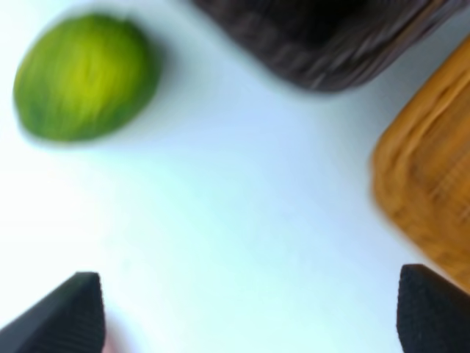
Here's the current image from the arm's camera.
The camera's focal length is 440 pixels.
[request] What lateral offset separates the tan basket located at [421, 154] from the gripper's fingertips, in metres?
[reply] right by 0.113 meters
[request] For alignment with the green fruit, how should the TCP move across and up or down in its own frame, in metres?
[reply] left by 0.074 meters and up by 0.038 meters
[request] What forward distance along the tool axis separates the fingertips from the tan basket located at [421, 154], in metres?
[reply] 0.166 meters
